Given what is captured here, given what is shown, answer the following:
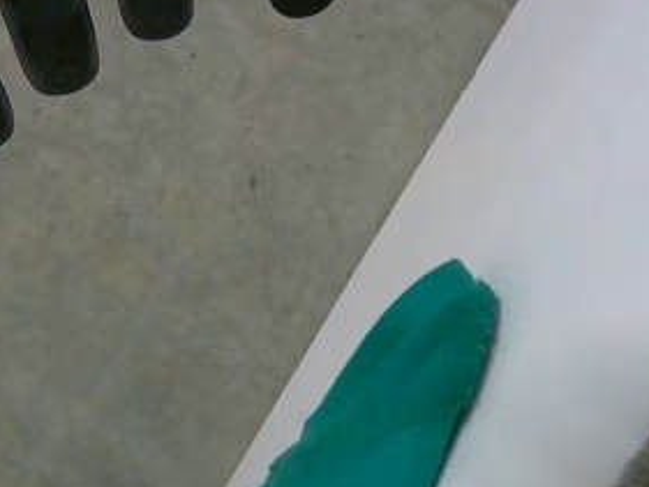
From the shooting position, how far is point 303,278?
0.682 m

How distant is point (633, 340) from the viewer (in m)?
0.321

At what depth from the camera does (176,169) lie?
65.4 centimetres

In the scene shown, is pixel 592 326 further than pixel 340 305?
No

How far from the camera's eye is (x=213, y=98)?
0.655m

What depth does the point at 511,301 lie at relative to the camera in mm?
424

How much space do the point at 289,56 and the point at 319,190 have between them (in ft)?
0.317

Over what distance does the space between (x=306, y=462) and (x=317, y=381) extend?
0.200 metres

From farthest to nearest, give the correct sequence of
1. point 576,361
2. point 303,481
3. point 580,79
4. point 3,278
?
point 3,278 > point 580,79 > point 303,481 > point 576,361

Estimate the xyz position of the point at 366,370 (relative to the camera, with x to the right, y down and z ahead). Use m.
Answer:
(0.020, 0.061, 0.431)

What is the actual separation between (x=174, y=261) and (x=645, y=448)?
0.437 metres

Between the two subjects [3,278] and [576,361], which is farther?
[3,278]

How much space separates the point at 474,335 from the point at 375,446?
0.067m

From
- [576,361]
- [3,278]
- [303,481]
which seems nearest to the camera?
[576,361]

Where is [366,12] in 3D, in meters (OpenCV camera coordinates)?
(0.030, -0.163, 0.672)

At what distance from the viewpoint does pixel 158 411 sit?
26.33 inches

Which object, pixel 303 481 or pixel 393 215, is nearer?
pixel 303 481

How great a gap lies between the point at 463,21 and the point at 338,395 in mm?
354

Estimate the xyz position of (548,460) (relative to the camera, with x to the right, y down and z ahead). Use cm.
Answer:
(8.2, 8.0, 32.5)

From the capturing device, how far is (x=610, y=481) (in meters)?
0.287

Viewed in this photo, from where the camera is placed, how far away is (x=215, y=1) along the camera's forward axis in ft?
2.129

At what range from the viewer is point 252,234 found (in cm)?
67.1

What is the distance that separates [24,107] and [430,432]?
0.384m
